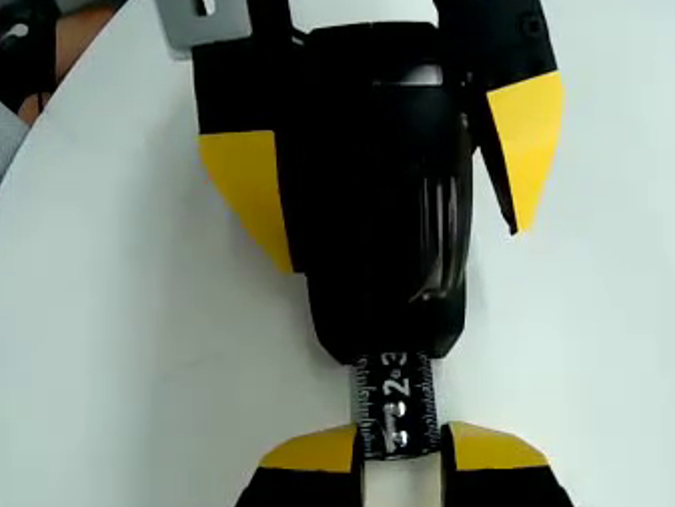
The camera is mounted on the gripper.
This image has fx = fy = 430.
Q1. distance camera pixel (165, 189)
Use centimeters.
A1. About 19.9 cm.

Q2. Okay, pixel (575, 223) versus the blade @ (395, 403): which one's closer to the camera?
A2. the blade @ (395, 403)

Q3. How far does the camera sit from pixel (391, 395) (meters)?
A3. 0.119 m, roughly.

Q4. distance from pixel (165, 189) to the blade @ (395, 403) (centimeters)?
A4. Somewhere around 15.0 cm.

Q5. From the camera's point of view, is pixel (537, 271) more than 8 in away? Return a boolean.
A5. false

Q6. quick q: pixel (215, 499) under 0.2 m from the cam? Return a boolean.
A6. true

